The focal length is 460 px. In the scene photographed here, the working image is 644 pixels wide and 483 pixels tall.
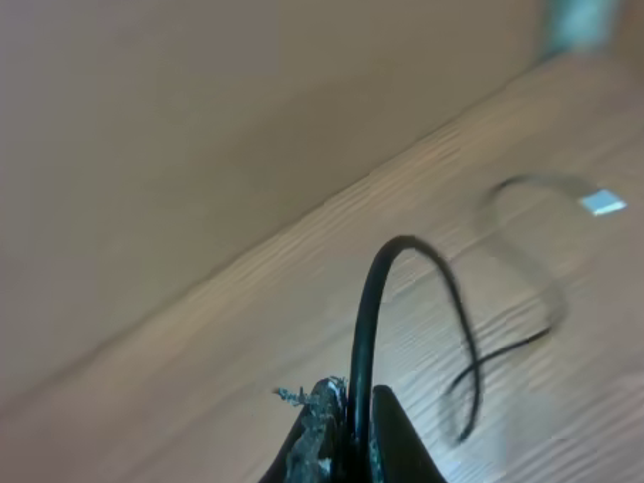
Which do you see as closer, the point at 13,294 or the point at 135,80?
the point at 135,80

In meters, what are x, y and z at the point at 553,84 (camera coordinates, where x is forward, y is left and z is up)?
(0.593, -0.314, 0.213)

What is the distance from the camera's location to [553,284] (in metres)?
0.478

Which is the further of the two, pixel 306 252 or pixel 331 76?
pixel 306 252

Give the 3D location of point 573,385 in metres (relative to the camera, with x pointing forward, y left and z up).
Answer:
(0.429, -0.247, -0.142)

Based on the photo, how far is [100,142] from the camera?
1.411 ft

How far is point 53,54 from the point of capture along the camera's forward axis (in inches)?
14.25

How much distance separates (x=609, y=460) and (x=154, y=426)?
1.583 ft

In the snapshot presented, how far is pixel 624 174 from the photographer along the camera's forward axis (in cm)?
50.6

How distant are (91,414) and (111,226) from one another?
9.89 inches

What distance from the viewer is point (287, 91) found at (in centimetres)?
47.5

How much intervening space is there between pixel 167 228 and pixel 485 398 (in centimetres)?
39.0

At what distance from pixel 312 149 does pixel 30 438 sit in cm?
49.8

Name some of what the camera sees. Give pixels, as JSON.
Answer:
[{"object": "cable", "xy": [374, 311]}]

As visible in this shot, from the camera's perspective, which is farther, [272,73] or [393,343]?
[393,343]

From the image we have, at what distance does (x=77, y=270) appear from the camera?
0.525 meters

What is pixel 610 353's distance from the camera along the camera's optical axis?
0.431m

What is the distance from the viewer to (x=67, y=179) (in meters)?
0.442
